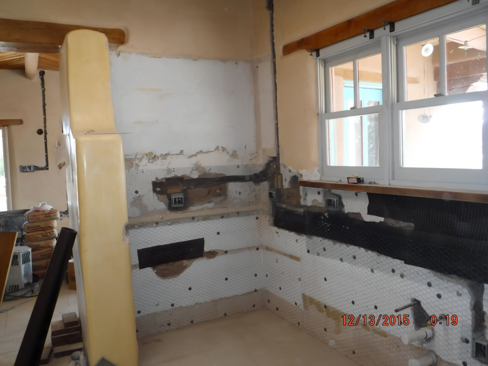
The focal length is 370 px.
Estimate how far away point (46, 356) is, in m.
3.023
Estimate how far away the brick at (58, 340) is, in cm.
317.0
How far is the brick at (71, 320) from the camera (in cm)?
333.8
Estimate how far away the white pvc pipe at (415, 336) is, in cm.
215.1
